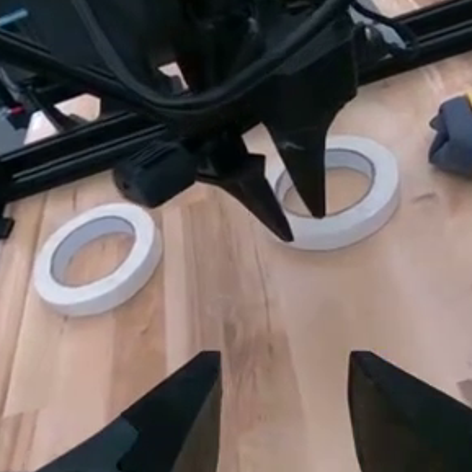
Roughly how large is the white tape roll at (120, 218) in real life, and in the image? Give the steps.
True size ≈ 11.0 cm
Edges: (38, 290), (157, 231)
Apparent size = √((157 - 38)² + (290 - 231)²) = 133 px
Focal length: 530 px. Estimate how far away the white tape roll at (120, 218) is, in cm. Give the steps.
Distance from the camera = focal length × true size / apparent size = 530 × 11.0 / 133 = 43.8 cm
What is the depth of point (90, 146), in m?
0.576
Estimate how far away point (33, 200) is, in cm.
56.3
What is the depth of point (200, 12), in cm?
26.3
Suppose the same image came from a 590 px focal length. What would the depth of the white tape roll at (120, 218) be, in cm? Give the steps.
Distance from the camera = focal length × true size / apparent size = 590 × 11.0 / 133 = 48.8 cm
